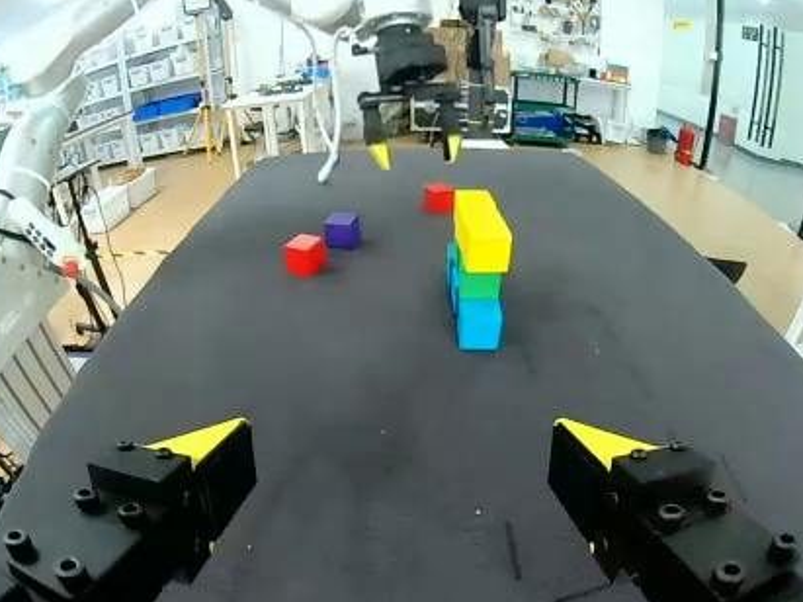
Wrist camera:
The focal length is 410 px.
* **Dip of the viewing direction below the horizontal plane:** 35°
